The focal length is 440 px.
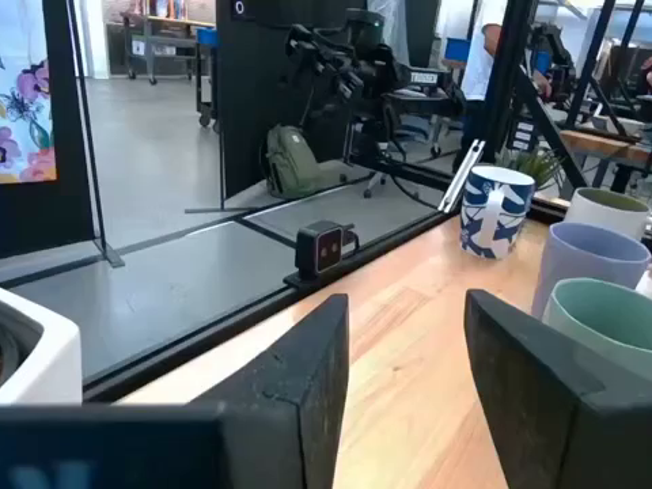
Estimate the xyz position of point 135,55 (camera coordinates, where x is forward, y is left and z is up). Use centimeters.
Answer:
(480.7, 200.6, 200.6)

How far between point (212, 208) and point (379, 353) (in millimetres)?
2623

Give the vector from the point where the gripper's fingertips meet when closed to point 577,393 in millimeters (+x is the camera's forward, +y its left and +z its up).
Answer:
(-50, -15, -3)

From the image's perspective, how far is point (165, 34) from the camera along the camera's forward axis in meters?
4.71

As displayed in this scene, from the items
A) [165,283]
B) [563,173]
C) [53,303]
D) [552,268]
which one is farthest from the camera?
[165,283]

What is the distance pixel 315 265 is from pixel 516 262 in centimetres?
30.2

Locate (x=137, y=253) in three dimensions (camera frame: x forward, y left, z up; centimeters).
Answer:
(235.6, 96.3, -4.6)

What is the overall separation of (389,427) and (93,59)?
531.6 centimetres

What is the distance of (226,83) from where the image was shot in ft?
8.85

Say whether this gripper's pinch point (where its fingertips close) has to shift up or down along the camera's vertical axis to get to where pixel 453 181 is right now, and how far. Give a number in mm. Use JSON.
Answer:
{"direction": "up", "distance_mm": 140}

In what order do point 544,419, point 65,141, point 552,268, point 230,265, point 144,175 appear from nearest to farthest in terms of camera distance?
1. point 544,419
2. point 552,268
3. point 65,141
4. point 230,265
5. point 144,175

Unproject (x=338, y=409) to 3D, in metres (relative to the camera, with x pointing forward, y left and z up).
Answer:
(0.089, -0.003, -0.033)

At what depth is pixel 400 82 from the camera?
1.03 meters

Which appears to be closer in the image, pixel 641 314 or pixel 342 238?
pixel 641 314

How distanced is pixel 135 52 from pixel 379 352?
5.32m

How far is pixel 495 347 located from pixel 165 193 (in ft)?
10.21

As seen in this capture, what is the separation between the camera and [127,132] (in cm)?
421.4

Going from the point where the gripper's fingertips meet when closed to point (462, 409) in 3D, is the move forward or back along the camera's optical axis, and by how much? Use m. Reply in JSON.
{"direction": "forward", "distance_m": 0.209}

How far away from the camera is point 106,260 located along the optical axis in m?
2.27

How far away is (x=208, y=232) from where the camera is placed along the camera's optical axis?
8.719ft

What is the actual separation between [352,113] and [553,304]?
2.865 feet

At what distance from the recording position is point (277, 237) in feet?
8.79

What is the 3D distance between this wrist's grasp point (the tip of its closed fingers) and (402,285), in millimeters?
382

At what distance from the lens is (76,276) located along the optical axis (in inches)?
82.89

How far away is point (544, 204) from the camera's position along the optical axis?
2.530 ft

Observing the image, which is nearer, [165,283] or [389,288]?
[389,288]

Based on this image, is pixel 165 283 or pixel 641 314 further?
pixel 165 283
